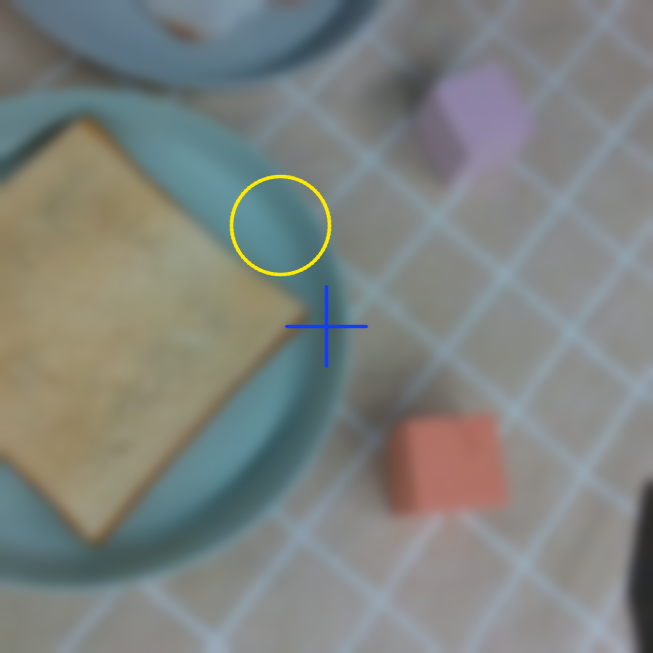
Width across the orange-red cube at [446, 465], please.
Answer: About 1.8 in.
